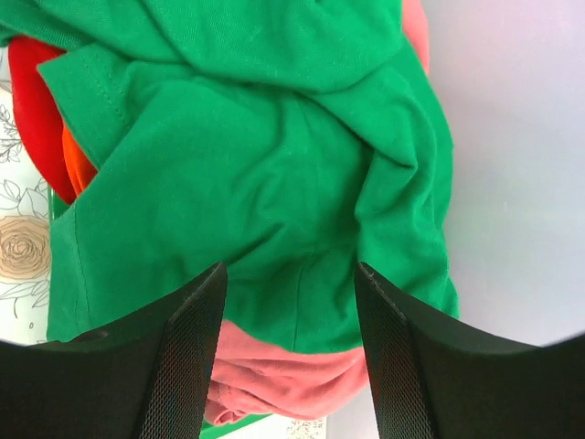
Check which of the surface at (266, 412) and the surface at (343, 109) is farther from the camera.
surface at (266, 412)
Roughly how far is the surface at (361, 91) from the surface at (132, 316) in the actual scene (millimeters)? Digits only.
115
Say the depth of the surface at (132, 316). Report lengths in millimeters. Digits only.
89
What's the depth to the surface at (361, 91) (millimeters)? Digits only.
142
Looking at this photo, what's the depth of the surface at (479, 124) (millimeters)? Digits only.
281
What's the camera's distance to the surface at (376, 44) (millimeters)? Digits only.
138
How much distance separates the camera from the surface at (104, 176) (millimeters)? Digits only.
134
